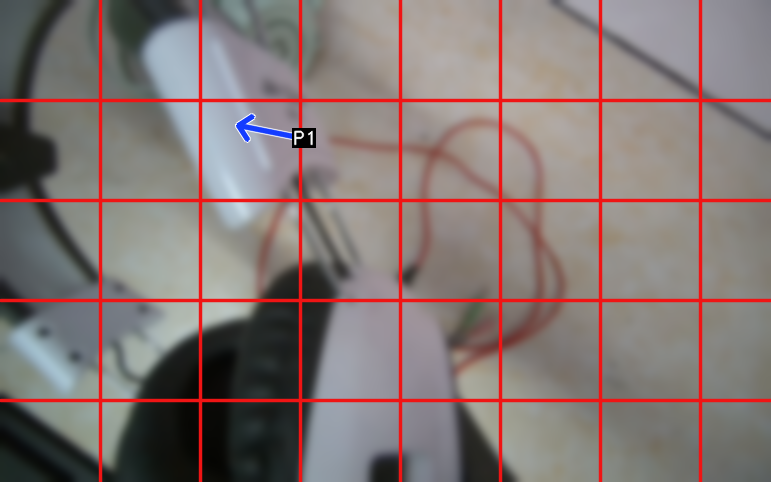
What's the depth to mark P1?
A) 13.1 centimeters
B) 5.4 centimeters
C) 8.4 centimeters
B) 5.4 centimeters
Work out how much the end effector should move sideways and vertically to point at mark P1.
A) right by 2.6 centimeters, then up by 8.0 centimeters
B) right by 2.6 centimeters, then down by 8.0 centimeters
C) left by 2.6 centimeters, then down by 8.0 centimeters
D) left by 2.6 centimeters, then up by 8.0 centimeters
D) left by 2.6 centimeters, then up by 8.0 centimeters
